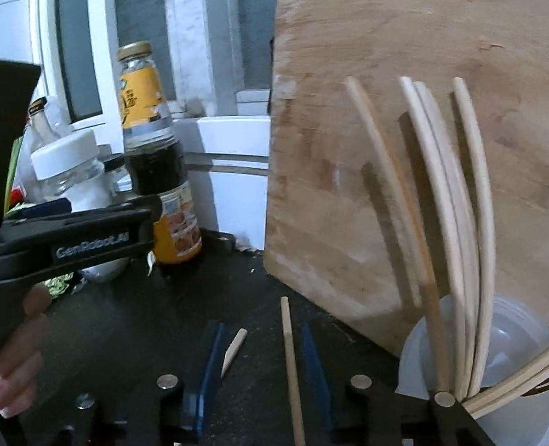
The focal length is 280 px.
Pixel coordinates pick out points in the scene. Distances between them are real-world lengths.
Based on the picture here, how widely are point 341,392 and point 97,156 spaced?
0.30 meters

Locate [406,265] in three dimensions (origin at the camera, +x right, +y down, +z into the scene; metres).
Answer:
(0.088, 0.026, 0.173)

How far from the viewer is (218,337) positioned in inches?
3.78

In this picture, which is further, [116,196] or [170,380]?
[116,196]

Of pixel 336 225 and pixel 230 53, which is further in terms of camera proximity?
pixel 230 53

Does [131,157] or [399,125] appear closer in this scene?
[399,125]

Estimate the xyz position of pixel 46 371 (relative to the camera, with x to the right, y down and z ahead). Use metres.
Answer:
(-0.222, 0.136, 0.178)

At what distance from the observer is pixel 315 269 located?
238 millimetres

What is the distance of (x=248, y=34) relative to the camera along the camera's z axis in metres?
0.29

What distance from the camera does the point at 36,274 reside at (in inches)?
3.23

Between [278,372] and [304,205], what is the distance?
0.437ft

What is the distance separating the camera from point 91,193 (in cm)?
25.2

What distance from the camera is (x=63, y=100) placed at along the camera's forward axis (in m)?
0.41

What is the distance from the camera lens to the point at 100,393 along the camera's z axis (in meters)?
0.17

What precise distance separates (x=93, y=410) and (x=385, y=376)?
198 mm

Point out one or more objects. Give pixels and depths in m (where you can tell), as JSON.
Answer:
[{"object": "large wooden cutting board", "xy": [448, 106], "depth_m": 0.127}, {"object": "translucent plastic cup", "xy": [509, 351]}]

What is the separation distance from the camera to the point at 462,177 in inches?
4.80

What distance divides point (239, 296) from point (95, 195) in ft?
0.62
